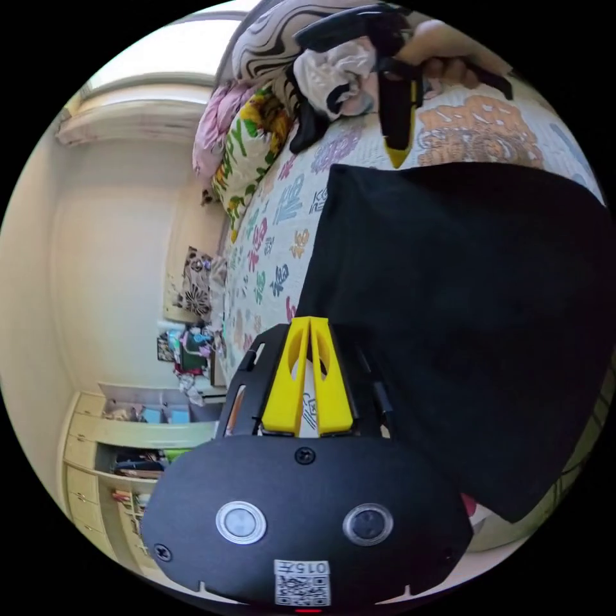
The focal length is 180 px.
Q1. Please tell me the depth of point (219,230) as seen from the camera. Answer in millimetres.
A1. 1759 millimetres

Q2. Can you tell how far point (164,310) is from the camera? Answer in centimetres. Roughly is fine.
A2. 183 centimetres

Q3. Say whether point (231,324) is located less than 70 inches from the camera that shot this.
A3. yes

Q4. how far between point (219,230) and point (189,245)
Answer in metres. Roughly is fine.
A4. 0.39 metres

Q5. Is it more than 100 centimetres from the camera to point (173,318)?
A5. yes

